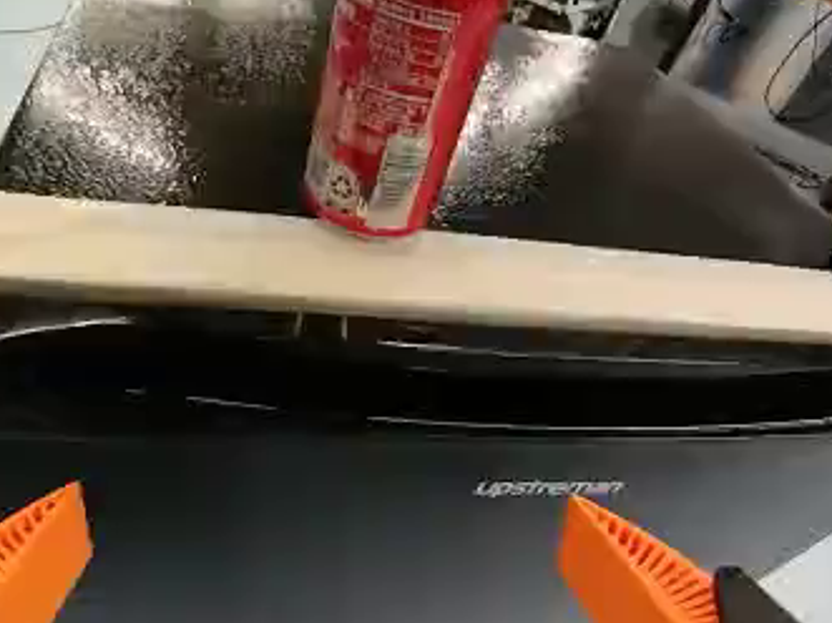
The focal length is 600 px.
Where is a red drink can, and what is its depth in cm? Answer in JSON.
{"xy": [410, 71], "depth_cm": 20.3}
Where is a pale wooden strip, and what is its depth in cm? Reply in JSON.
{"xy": [431, 275], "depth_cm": 24.9}
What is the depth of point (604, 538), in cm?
16.0
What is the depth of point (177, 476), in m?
0.223
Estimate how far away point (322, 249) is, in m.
0.245
